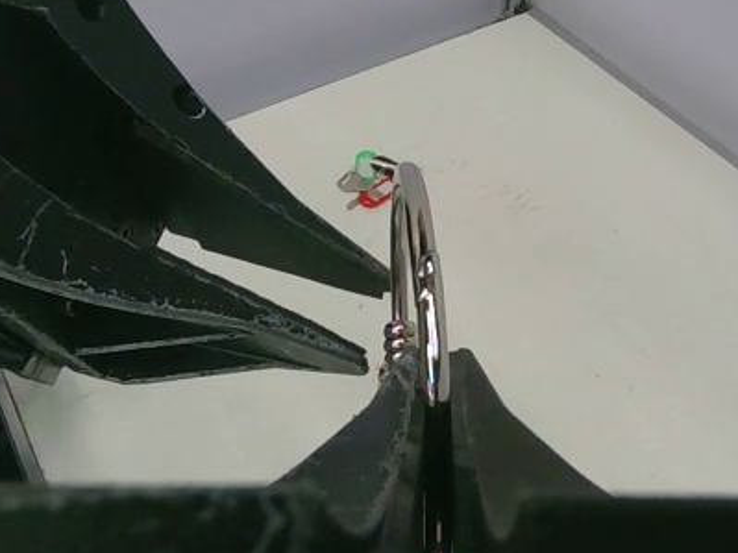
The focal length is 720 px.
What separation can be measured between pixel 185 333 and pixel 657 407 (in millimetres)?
458

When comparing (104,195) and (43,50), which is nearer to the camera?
(43,50)

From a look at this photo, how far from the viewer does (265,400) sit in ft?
1.89

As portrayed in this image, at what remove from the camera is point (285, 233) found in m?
0.21

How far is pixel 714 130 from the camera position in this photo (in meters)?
0.77

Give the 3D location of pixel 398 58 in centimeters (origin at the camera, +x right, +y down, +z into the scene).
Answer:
(4.0, -28.6, 94.6)

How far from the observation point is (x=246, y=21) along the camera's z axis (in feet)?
2.62

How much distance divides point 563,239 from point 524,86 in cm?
24.3

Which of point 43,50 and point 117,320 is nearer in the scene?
point 43,50

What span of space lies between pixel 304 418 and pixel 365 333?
0.299 ft

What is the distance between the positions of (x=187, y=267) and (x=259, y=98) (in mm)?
728

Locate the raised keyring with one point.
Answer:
[417, 265]

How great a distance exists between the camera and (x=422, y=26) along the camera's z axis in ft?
3.05

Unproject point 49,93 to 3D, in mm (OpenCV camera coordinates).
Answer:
(-75, -43, 177)

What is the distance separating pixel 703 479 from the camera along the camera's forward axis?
515 millimetres

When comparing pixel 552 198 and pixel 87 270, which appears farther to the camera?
pixel 552 198

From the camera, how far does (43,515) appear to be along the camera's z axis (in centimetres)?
3.6

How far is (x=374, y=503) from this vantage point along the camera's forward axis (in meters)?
0.07
